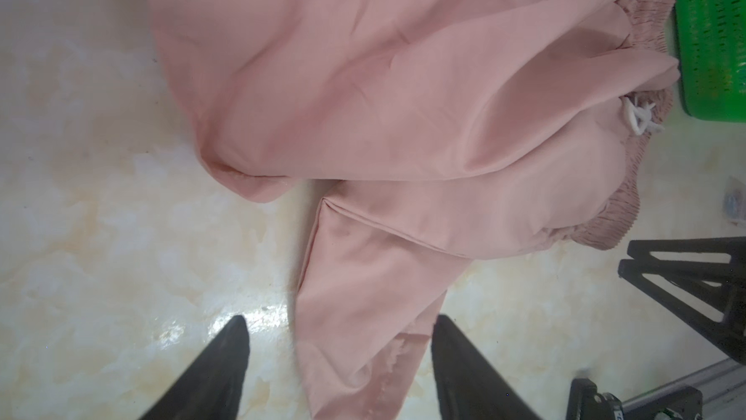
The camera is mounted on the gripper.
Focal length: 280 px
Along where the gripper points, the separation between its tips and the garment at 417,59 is 15.1 centimetres.
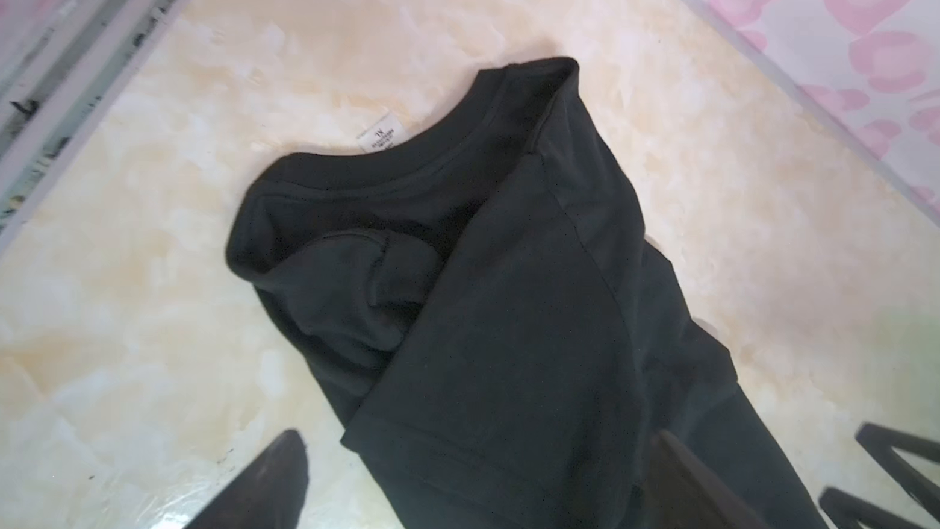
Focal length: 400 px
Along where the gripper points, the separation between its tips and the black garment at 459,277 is 14.9 centimetres.
